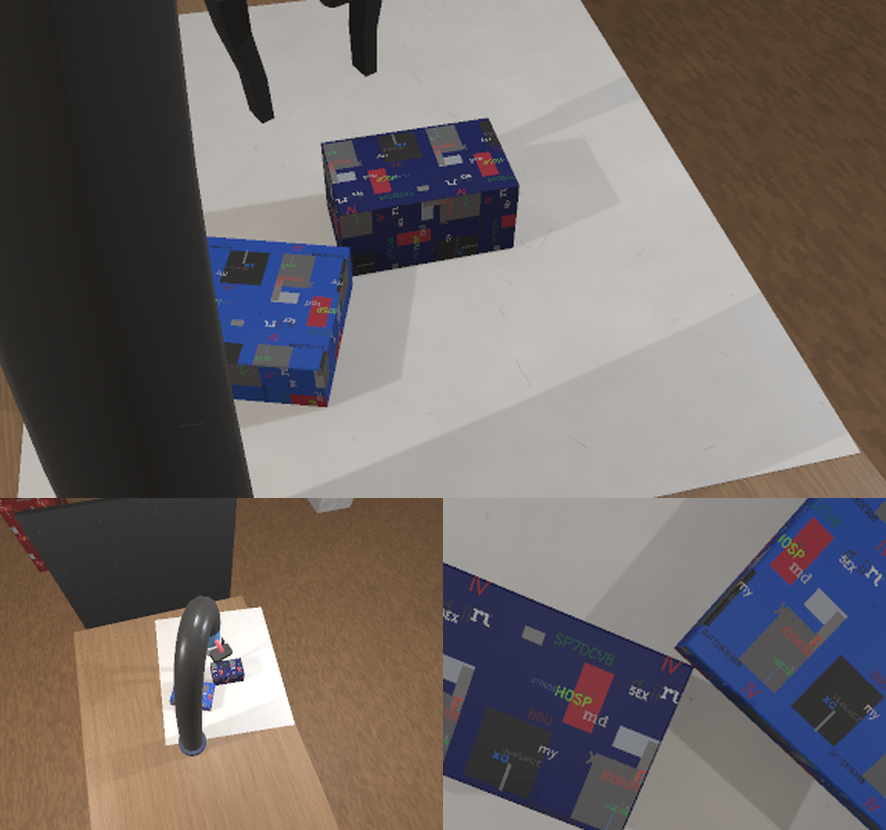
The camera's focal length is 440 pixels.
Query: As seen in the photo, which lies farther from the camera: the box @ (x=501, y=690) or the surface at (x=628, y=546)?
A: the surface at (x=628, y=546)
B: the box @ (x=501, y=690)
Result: A
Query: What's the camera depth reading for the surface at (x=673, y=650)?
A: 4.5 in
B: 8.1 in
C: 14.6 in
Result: B
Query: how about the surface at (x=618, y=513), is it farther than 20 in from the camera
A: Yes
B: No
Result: B
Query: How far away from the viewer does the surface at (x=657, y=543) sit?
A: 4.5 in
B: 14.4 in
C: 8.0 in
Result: C
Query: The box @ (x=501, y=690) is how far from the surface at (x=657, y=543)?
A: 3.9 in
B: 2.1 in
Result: A
